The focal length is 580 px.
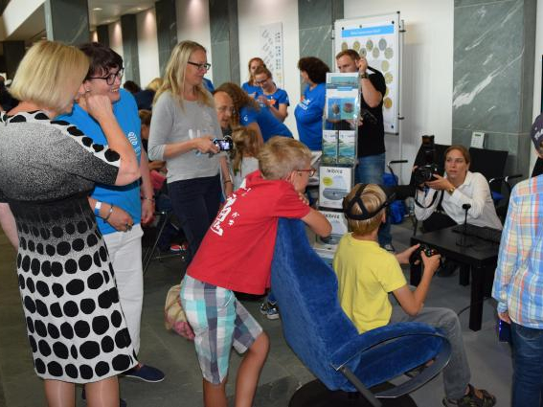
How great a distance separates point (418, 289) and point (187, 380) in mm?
1268

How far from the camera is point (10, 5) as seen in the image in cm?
1454

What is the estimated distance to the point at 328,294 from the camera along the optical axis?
1.81m

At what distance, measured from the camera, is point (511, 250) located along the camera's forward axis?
77.7 inches

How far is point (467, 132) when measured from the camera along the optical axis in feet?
17.8

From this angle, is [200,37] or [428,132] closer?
[428,132]

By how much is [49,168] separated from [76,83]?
279 millimetres

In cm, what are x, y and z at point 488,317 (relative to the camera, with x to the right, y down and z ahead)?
(128, 67, 338)

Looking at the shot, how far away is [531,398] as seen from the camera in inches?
79.7

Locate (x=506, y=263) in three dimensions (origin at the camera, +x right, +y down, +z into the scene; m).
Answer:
(0.82, 0.21, 1.99)

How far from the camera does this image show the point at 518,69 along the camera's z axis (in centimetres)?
482

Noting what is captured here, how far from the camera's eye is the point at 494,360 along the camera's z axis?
113 inches

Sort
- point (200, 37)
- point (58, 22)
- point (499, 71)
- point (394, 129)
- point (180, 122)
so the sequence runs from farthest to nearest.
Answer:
point (200, 37) → point (58, 22) → point (394, 129) → point (499, 71) → point (180, 122)

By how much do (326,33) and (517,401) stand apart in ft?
19.4

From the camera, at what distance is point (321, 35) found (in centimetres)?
734

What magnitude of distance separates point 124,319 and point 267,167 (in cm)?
72

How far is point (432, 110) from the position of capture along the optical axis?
19.5 feet

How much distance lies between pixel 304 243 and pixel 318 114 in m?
3.17

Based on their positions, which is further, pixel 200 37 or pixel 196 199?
pixel 200 37

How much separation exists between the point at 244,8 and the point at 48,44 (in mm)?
8065

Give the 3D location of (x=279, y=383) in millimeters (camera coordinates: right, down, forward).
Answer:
(37, 857, 2752)

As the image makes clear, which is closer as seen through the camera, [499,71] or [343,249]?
[343,249]

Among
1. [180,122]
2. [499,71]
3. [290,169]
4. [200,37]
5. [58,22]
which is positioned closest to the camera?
[290,169]
